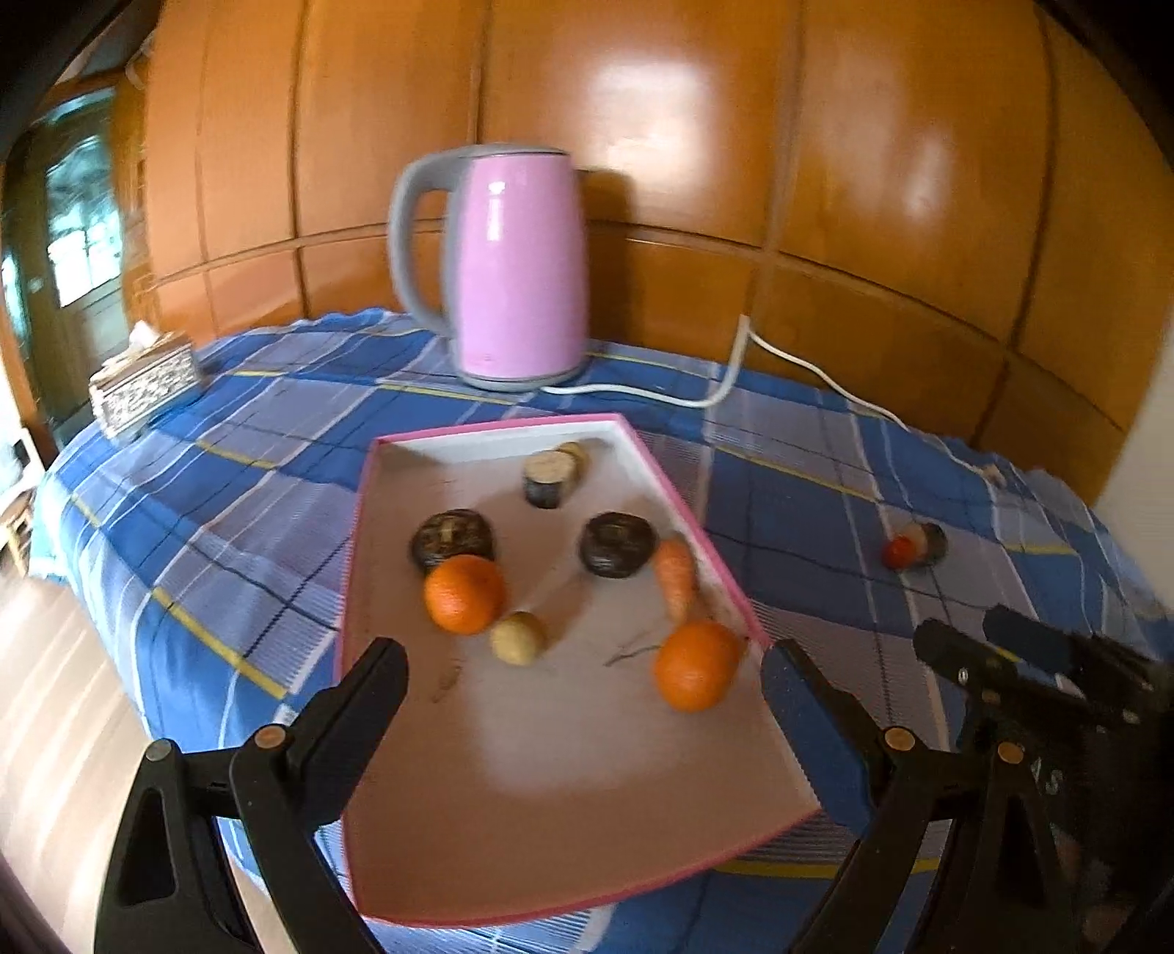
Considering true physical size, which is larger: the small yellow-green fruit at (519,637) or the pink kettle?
pink kettle
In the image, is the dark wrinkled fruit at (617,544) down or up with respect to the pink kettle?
down
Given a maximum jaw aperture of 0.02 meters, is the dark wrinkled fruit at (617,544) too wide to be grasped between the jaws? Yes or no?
yes
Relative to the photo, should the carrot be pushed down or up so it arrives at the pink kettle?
up
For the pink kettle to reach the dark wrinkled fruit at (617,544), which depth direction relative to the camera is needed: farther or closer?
closer
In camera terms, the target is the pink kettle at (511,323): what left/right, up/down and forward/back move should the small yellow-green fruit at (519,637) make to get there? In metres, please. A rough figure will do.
left 0.04, then up 0.23, then forward 0.19
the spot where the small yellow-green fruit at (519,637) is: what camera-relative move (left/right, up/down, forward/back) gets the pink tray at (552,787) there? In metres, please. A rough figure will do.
left 0.02, then up 0.06, then forward 0.03
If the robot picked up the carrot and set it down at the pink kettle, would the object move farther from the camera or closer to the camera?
farther
